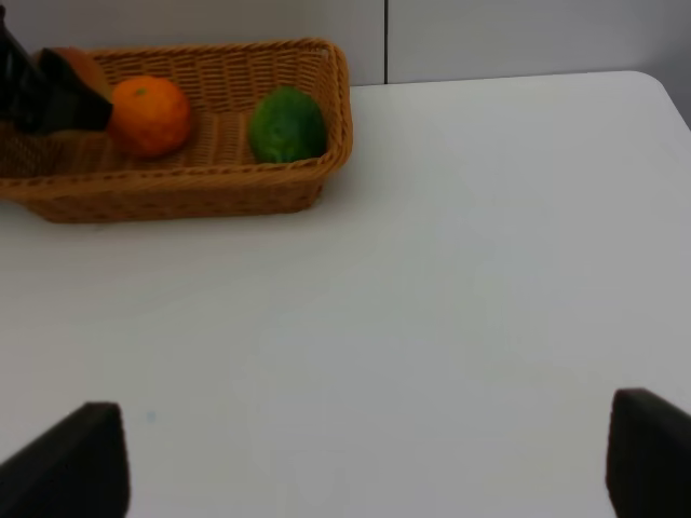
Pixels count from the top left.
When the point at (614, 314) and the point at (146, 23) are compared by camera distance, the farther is the point at (146, 23).
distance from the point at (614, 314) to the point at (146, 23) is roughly 482 millimetres
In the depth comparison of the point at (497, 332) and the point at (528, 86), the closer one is the point at (497, 332).
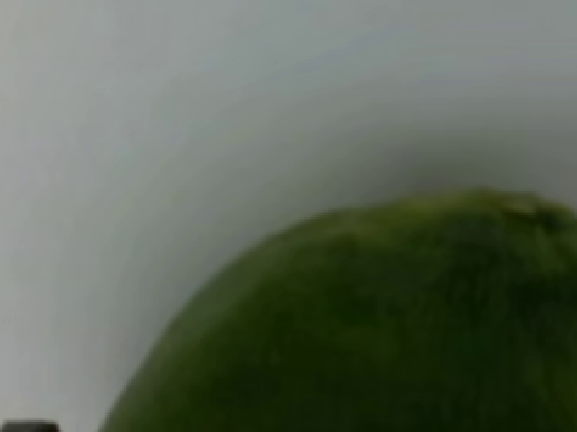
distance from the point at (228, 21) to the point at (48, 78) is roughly 27 millimetres
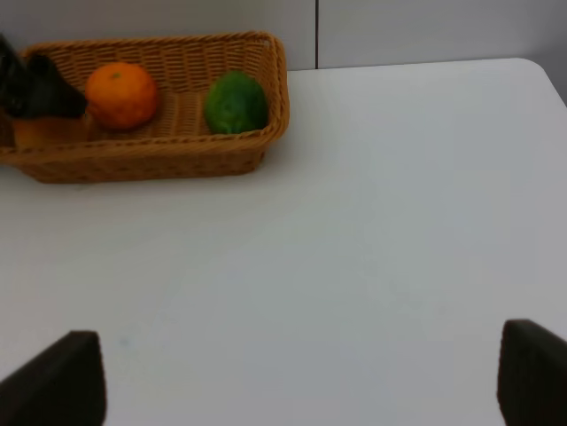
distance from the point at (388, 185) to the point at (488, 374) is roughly 203 millimetres
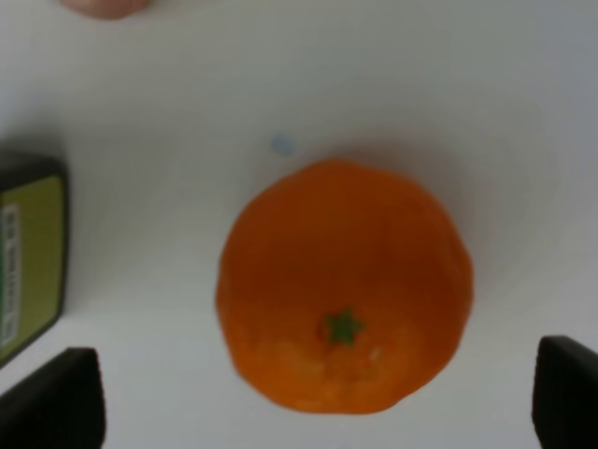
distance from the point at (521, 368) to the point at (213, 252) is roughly 115 millimetres
